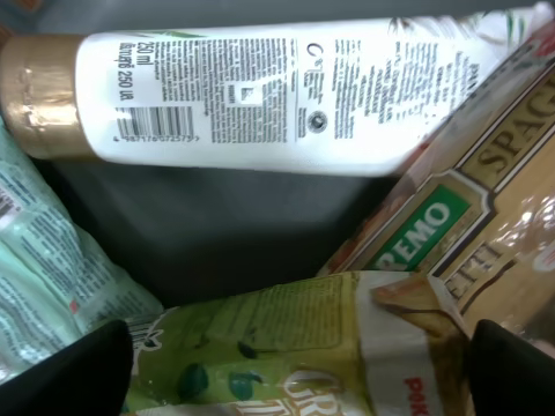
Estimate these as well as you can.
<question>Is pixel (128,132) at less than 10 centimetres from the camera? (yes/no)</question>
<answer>No</answer>
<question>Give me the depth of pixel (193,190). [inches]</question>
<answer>7.0</answer>
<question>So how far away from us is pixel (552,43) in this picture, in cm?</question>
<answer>13.1</answer>
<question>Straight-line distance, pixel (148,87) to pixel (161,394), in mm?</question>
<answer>98</answer>
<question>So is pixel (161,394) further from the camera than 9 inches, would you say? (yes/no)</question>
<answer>No</answer>
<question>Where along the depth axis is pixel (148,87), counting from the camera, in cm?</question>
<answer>13.1</answer>
